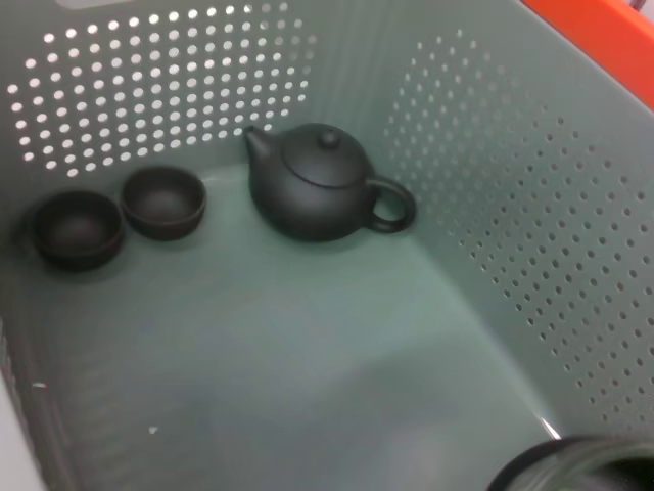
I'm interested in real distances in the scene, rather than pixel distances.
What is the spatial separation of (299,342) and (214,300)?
0.180 feet

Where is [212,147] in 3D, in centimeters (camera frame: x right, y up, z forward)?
(-7.5, 6.3, 38.3)

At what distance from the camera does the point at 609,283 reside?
0.987 feet

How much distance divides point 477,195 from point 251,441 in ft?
0.595

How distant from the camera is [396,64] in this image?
0.367 meters

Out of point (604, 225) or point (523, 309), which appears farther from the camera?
point (523, 309)

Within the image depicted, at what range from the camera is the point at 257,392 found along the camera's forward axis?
327 mm

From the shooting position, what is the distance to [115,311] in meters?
0.338

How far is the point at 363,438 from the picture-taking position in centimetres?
32.3

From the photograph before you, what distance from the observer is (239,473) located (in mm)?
299

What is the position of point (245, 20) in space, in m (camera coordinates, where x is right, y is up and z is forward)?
(-0.046, 0.121, 0.330)

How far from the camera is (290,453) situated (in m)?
0.310

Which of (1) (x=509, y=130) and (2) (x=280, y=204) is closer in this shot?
(1) (x=509, y=130)

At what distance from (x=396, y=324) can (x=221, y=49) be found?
0.185m

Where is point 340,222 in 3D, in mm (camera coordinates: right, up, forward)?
(5, 17, 379)

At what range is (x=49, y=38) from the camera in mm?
280

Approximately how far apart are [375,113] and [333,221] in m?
0.078

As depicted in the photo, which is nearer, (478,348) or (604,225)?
(604,225)

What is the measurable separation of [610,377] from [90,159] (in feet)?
0.974

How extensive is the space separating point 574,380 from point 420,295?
10.1 centimetres

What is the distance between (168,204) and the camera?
37.5 cm
